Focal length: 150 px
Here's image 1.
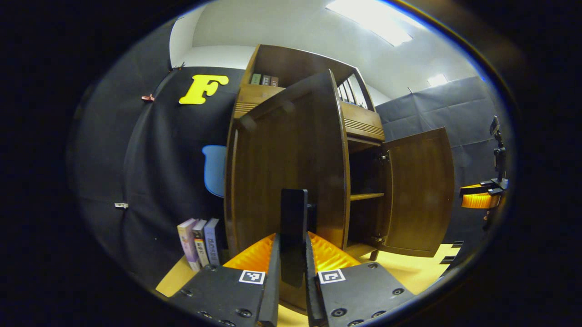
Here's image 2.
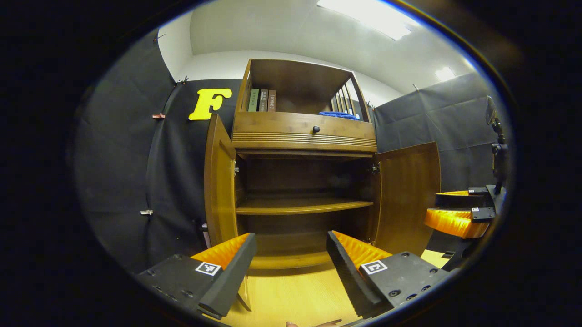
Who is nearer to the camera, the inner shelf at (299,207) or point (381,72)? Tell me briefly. the inner shelf at (299,207)
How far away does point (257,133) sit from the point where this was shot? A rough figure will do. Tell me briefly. 18 in, roughly.
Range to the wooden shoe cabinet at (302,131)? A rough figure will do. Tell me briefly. Maybe 19 in.
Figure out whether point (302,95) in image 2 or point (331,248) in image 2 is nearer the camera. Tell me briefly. That would be point (331,248) in image 2.
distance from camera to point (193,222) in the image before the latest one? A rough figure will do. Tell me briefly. About 15 in from the camera.
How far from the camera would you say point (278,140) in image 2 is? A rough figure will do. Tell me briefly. Approximately 18 in.
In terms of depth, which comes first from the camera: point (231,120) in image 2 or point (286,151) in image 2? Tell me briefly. That's point (286,151) in image 2.
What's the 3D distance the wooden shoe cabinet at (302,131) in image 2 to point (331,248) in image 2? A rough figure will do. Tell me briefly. I get 17 in.
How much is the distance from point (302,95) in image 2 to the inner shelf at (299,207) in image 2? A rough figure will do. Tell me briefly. roughly 33 in
